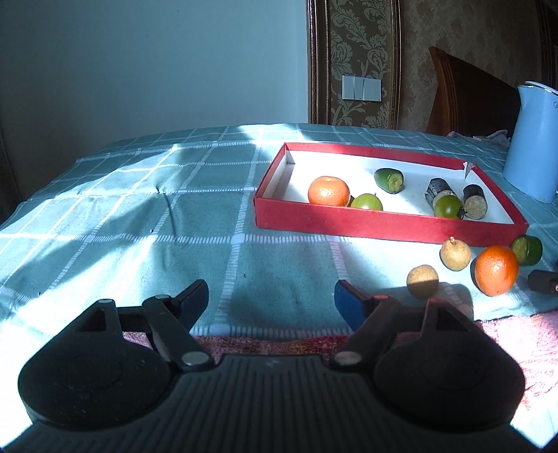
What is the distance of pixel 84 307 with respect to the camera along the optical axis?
161 mm

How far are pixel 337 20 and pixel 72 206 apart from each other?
0.918 metres

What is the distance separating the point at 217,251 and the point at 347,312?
141 millimetres

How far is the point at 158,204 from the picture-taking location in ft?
0.990

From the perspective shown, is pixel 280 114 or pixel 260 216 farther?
pixel 280 114

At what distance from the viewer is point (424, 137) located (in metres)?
0.590

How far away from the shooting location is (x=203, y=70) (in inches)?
28.68

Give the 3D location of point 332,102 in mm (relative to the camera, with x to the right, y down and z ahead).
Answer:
(209, -409, 824)

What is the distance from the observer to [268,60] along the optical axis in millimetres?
746

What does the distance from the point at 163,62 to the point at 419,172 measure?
0.806 meters

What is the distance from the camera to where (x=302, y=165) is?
15.08 inches

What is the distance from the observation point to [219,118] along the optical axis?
2.716 feet

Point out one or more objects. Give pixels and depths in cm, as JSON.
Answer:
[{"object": "red tray", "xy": [384, 223], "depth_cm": 21.7}, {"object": "wooden chair", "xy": [467, 101], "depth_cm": 88.7}, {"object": "light green tomato", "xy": [366, 202], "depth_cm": 22.9}]

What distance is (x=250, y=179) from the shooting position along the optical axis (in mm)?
356

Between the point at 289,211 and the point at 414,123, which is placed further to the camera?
the point at 414,123

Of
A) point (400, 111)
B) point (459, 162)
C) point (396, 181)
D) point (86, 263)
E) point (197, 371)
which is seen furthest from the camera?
point (400, 111)

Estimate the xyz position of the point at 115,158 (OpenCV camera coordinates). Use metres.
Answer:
(-0.346, -0.138, 0.491)

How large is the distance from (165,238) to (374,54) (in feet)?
3.115
